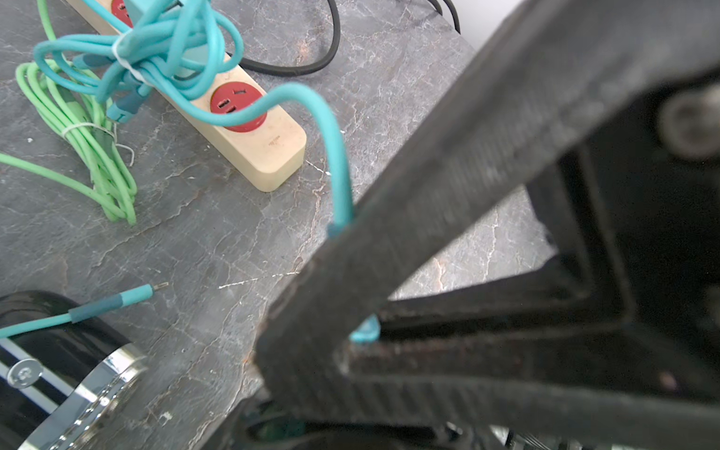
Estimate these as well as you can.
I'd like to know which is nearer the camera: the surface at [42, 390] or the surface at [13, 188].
surface at [42, 390]

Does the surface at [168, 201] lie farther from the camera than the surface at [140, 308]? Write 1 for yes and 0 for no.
1

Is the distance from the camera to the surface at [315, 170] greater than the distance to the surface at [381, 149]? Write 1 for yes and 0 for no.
0

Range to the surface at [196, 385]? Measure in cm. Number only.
17.1

